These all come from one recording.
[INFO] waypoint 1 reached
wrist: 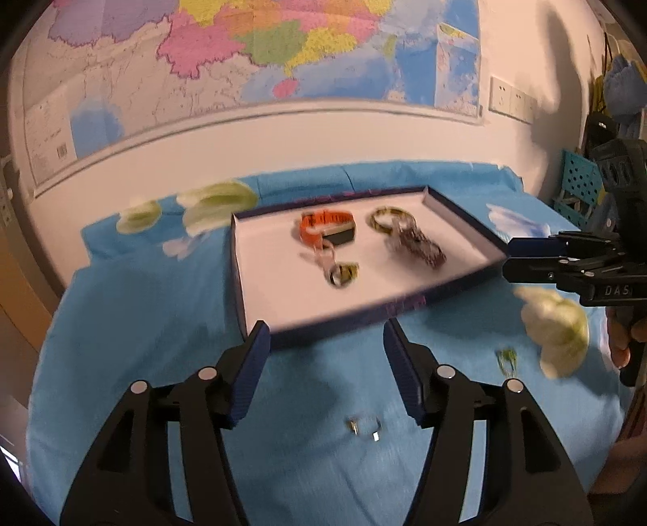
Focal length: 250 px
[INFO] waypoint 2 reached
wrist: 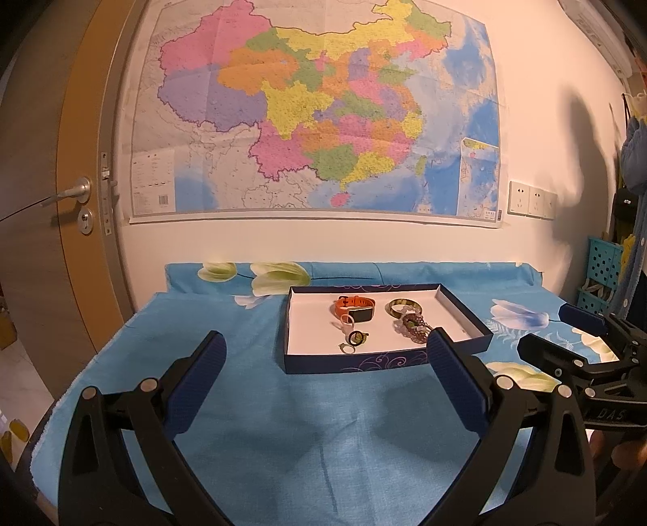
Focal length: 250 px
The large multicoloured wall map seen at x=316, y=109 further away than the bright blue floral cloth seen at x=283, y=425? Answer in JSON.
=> {"answer": true}
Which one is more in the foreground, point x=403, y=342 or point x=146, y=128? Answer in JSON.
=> {"answer": "point x=403, y=342"}
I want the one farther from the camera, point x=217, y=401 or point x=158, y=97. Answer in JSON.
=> {"answer": "point x=158, y=97"}
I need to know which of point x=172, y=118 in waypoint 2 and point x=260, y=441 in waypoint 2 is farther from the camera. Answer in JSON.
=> {"answer": "point x=172, y=118 in waypoint 2"}
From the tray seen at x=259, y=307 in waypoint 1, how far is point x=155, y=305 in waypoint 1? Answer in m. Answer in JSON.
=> {"answer_m": 0.113}
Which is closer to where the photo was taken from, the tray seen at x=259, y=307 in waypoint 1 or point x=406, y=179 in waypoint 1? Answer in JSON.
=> {"answer": "tray seen at x=259, y=307 in waypoint 1"}
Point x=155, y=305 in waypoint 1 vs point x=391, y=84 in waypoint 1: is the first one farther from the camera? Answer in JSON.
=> {"answer": false}
